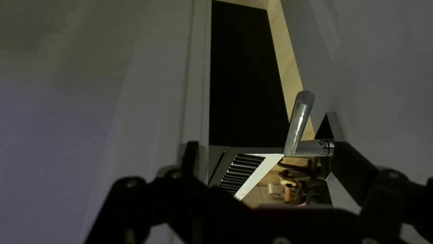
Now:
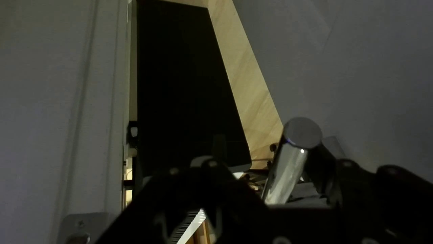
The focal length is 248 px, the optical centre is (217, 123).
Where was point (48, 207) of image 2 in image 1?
[171, 138]
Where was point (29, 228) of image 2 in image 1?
[163, 147]
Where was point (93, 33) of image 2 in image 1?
[190, 38]
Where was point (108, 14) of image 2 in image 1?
[199, 24]
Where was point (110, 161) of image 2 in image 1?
[202, 119]
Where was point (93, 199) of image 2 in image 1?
[193, 137]
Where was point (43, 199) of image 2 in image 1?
[168, 134]
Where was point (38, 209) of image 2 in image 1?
[166, 138]
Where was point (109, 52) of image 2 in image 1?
[200, 52]
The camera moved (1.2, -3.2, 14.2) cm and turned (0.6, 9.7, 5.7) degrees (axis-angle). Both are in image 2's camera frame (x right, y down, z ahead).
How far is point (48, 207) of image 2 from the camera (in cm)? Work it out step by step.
Same point in image 1: (171, 138)
Lens distortion: small
With the camera's turn undone = (171, 138) rotated by (-0.6, -9.7, -5.7) degrees = (128, 148)
Parallax in x = 128 - 48 = 80 px
Pixels from centre = 128 - 217 = -89 px
Depth = (focal length * move right - pixels from centre * move ahead) / parallax = (248 * 1.2 - (-89) * 14.2) / 80 = (297.6 - (-1263.8)) / 80 = 1561.4 / 80 = 19.5 cm
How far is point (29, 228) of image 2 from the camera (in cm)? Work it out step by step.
Same point in image 1: (163, 147)
Lens distortion: small
With the camera's turn undone = (163, 147) rotated by (-0.6, -9.7, -5.7) degrees = (120, 159)
Parallax in x = 120 - 29 = 91 px
Pixels from centre = 120 - 217 = -97 px
Depth = (focal length * move right - pixels from centre * move ahead) / parallax = (248 * 1.2 - (-97) * 14.2) / 91 = (297.6 - (-1377.4)) / 91 = 1675 / 91 = 18.4 cm
